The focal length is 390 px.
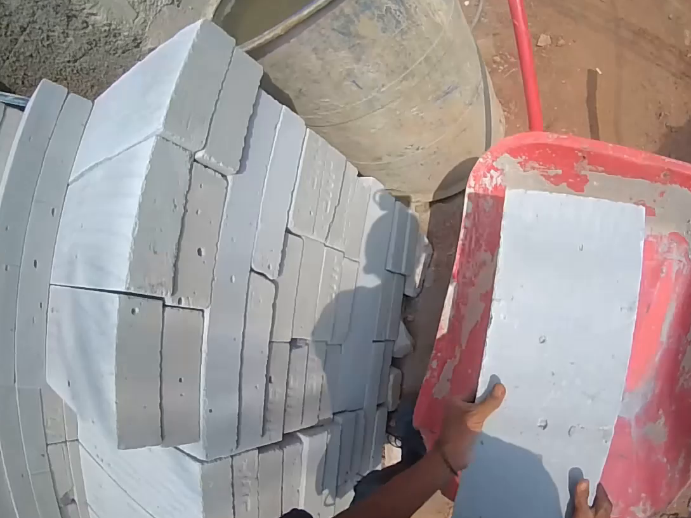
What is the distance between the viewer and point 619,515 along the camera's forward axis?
1.781 ft

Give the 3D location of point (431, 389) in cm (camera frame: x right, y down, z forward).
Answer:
(17.0, 26.6, 75.0)

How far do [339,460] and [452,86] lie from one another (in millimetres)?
972

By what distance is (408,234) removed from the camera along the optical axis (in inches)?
45.93

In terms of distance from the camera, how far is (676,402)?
575 millimetres

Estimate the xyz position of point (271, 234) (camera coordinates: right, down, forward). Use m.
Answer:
(-0.126, -0.041, 0.654)

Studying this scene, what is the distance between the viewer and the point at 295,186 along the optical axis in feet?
2.298

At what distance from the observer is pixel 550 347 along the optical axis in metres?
0.431

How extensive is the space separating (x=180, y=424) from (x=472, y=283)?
23.81 inches

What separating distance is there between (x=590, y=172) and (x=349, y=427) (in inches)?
32.58

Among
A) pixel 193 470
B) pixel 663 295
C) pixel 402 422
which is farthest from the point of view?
pixel 402 422

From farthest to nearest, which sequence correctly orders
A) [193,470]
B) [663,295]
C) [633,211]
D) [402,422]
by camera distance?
1. [402,422]
2. [663,295]
3. [193,470]
4. [633,211]

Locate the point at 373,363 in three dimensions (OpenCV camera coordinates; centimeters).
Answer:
(7.4, 29.0, 105.8)

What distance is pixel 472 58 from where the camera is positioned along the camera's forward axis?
2.879 feet

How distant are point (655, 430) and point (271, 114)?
103.0 centimetres

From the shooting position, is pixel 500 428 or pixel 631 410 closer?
pixel 500 428

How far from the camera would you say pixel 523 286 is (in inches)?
17.88

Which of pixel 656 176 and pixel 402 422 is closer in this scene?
pixel 656 176

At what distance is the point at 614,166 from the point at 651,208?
0.147m

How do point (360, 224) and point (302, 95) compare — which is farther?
point (360, 224)

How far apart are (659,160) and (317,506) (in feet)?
3.484

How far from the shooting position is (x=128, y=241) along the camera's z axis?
421 mm

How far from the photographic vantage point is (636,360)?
0.685 m
